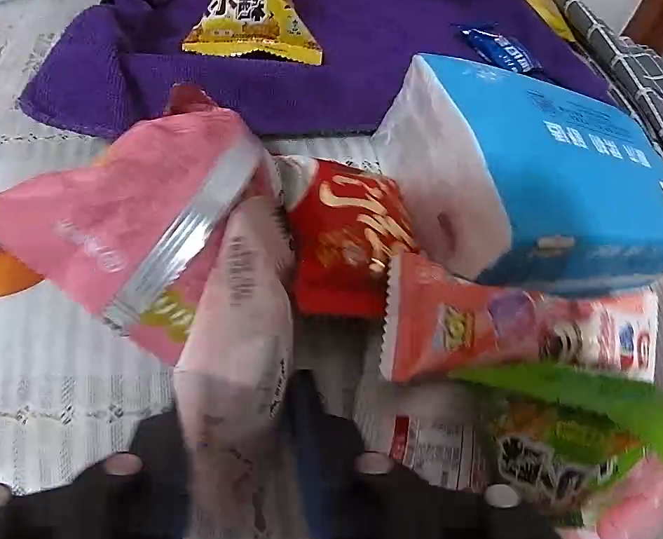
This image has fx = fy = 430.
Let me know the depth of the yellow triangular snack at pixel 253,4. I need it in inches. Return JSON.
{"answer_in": 7.1}
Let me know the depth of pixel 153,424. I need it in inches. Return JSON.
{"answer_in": 3.5}
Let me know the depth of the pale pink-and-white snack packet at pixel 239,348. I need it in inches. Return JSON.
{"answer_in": 3.7}
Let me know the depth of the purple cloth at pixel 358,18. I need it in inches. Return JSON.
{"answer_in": 10.2}
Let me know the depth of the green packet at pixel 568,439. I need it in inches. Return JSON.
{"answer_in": 3.5}
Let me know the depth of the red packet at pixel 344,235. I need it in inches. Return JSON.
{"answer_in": 5.1}
